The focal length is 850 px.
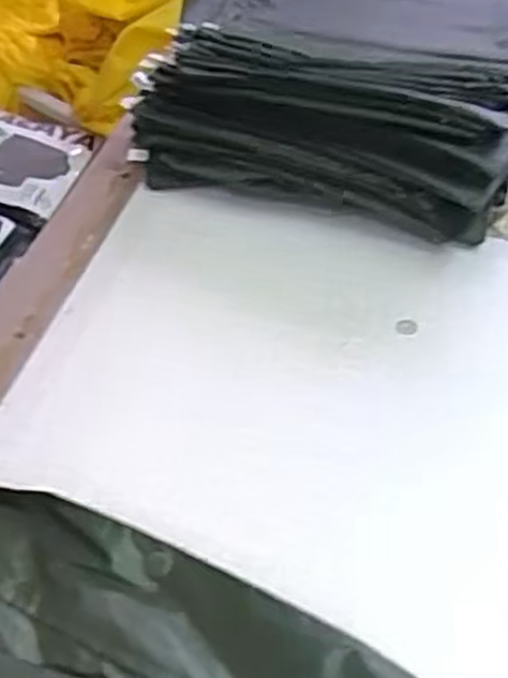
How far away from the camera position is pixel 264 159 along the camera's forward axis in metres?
0.66

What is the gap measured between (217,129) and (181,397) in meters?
0.23

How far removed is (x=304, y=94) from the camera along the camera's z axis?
646mm

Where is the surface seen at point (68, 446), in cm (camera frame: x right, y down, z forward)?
(-11.5, 6.6, 52.3)

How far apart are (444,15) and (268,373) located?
0.45 metres

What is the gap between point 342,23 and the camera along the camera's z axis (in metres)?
0.78

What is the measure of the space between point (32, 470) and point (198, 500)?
100 mm

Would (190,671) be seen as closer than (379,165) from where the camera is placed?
Yes

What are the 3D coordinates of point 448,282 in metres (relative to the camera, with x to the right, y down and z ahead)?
(0.145, -0.042, 0.630)

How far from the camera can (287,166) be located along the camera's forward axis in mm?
656

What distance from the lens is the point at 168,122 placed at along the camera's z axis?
2.198 ft

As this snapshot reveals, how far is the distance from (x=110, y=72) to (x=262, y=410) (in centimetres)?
79.1

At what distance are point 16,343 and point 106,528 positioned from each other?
0.544 ft

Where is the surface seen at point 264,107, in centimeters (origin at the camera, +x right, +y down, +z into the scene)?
(0.8, -17.9, 65.1)

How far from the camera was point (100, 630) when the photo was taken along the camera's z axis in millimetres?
439

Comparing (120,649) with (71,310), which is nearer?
(120,649)

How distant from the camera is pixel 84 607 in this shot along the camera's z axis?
0.45 meters

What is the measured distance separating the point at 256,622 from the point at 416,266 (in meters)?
0.31

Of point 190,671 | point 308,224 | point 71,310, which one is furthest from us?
point 308,224

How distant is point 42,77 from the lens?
4.544ft

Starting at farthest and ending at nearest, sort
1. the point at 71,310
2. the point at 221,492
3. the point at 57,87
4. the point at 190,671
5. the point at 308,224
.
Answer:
the point at 57,87 > the point at 308,224 > the point at 71,310 > the point at 221,492 > the point at 190,671

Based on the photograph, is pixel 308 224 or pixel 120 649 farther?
pixel 308 224

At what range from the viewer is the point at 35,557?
463mm
